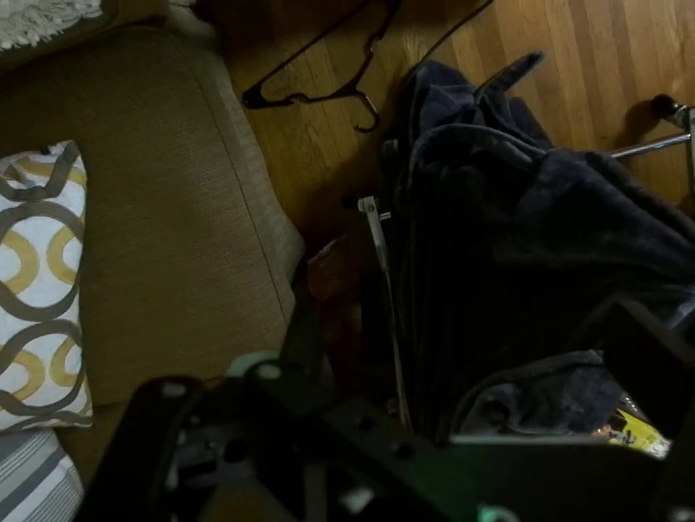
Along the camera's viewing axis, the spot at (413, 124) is 43.4 inches out.
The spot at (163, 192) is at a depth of 31.6 inches.
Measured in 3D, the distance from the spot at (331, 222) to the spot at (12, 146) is 27.2 inches.
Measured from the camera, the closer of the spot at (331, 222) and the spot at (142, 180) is the spot at (142, 180).
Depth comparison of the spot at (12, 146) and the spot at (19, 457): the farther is the spot at (19, 457).
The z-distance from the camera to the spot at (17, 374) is 31.6 inches.
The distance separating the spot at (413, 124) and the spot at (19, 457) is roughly 37.7 inches.
